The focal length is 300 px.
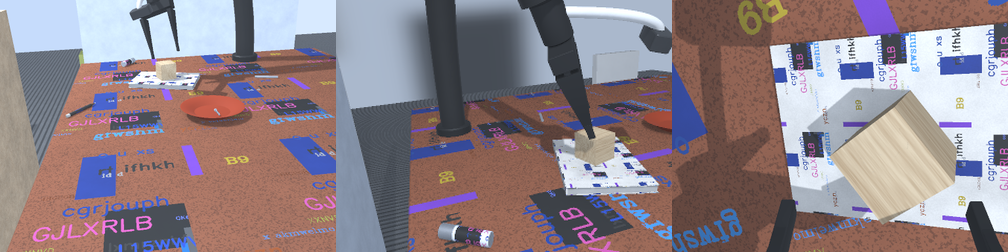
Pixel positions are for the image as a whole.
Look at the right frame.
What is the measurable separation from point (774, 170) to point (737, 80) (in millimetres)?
81

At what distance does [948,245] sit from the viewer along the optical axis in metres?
0.22

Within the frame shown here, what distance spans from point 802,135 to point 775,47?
0.216 feet

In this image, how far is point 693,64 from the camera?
26.2 centimetres

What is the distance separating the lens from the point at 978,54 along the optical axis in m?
0.16

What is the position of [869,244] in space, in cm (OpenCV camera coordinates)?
(2.4, 9.4, 24.6)

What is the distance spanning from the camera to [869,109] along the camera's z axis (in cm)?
19.9

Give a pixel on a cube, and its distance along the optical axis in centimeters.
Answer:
[898, 159], 15.0 centimeters

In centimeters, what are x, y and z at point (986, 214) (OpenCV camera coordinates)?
(6.2, 3.8, 12.6)

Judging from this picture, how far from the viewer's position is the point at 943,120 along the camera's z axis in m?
0.18

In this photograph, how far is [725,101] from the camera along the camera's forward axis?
261 mm

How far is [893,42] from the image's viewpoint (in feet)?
0.59

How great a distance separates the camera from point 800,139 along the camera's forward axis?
8.94 inches

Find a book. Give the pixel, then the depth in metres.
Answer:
[971, 98], 0.171 metres

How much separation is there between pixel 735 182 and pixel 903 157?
187 mm
